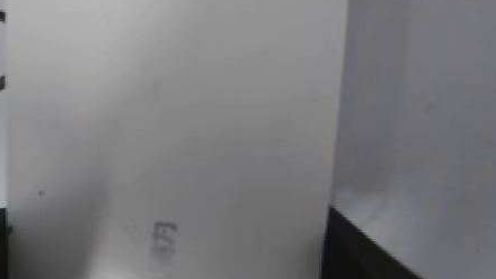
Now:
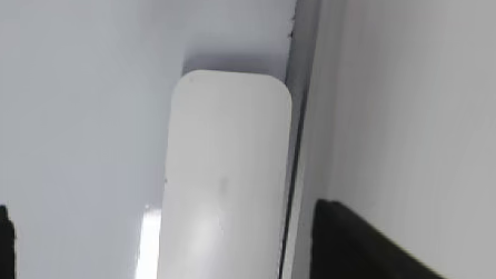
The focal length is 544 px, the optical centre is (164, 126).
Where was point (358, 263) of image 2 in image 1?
on the gripper
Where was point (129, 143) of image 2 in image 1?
out of view
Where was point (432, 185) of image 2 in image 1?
out of view
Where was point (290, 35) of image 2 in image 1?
out of view
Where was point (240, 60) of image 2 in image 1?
out of view
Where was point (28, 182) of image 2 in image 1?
out of view
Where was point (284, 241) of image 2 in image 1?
out of view
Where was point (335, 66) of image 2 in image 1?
out of view
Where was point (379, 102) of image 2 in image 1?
out of view
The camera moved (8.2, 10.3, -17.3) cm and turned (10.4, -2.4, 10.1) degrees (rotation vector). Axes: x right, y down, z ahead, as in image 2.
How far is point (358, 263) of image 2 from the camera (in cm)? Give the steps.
Same point in image 1: it moves with the camera, so can't triangulate
Estimated depth ≈ 9.5 cm
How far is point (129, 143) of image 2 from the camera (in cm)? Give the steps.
Same point in image 1: out of view, so can't triangulate
Estimated depth ≈ 31.8 cm
